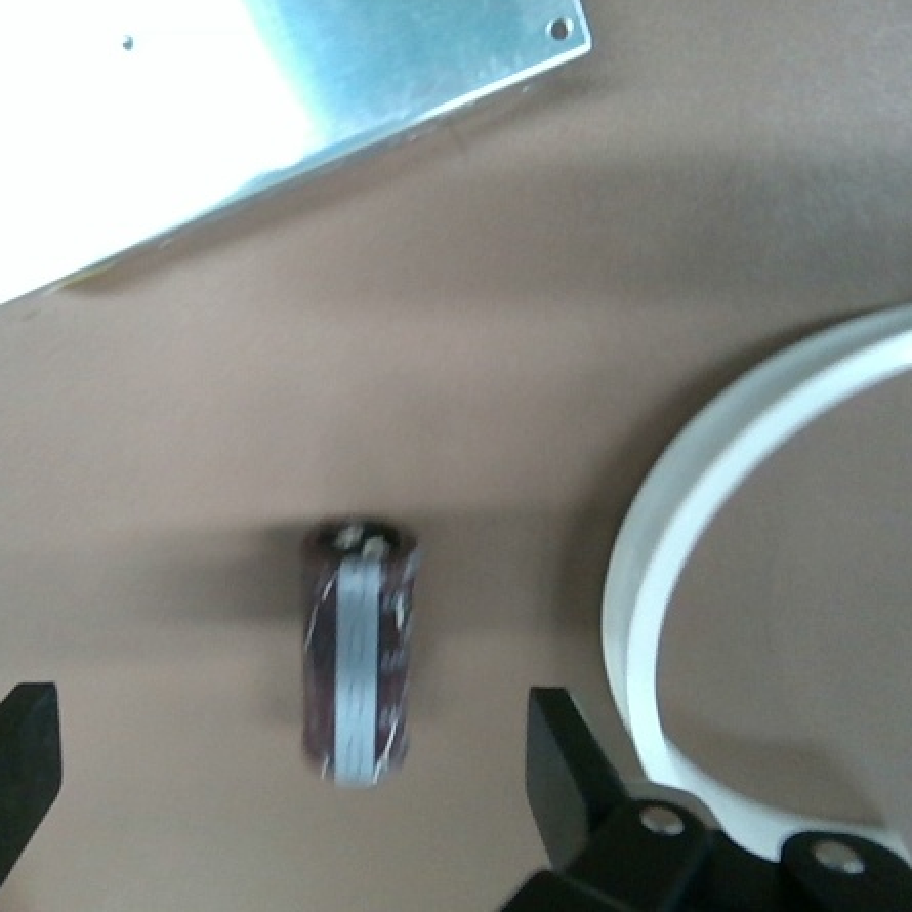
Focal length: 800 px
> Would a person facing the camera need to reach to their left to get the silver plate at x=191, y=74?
no
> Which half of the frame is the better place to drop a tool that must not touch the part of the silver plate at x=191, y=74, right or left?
right
